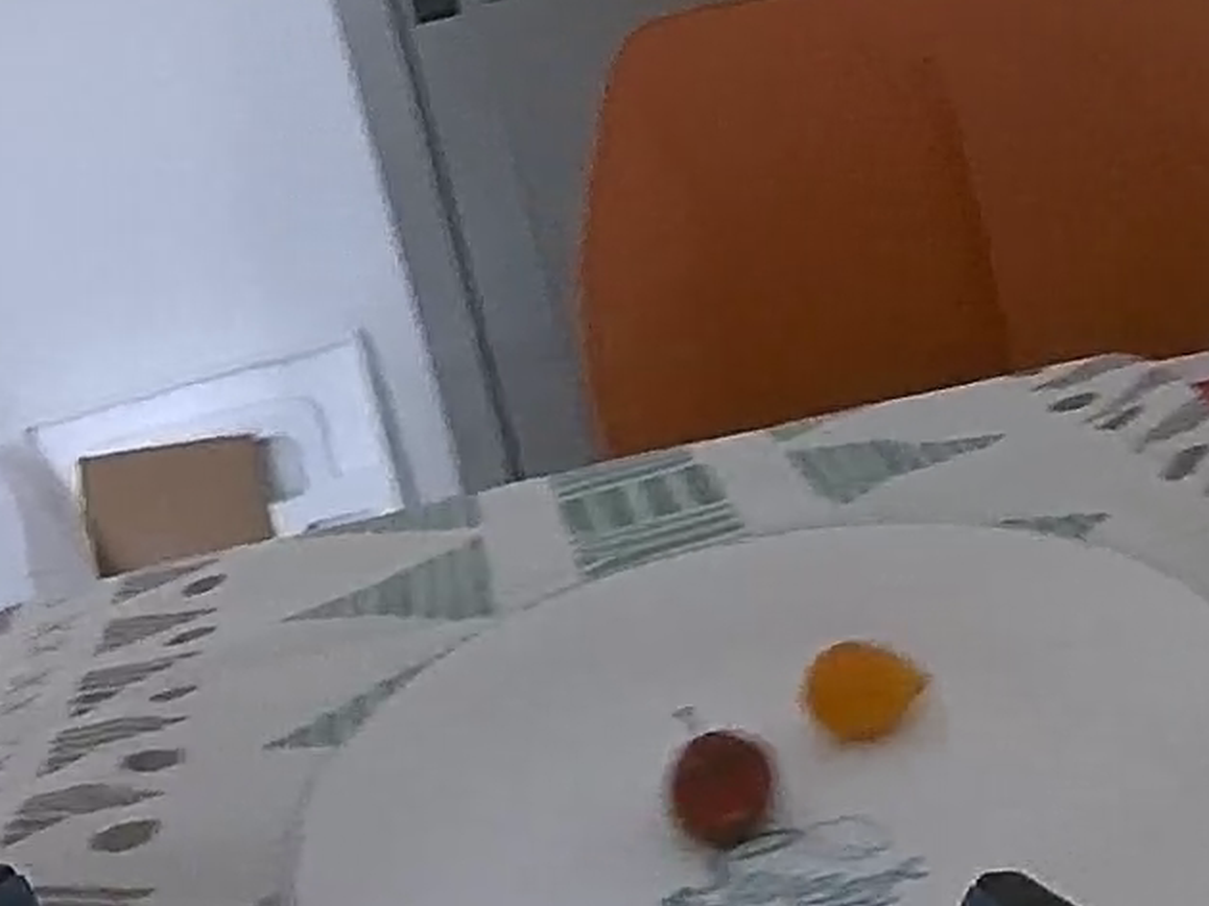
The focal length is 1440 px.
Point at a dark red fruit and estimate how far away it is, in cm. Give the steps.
Position in the image: (718, 778)
Opposite edges: (703, 844), (740, 733)
Span in the image = sqrt((740 - 703)^2 + (844 - 733)^2) = 117 px
Real span: about 2.6 cm
Depth = focal length * real span / span in the image = 1440 * 2.6 / 117 = 32.0 cm
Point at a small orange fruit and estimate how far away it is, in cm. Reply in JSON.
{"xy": [856, 691], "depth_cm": 32.9}
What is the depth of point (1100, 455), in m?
0.455
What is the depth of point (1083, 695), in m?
0.302
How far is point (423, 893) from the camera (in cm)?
29.8
